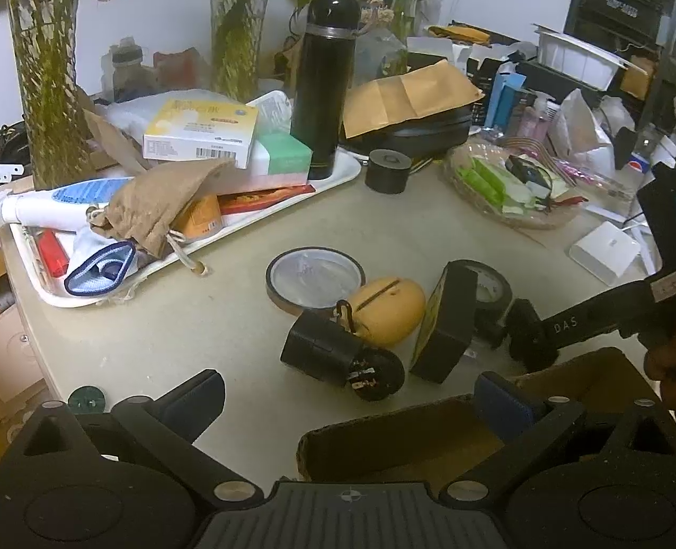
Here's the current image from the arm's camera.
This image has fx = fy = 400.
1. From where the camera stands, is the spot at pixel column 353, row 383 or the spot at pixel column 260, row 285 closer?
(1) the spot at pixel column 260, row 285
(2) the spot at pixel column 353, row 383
2
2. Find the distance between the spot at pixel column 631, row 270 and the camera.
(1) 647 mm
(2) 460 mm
2
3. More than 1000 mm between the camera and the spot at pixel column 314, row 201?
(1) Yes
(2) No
2
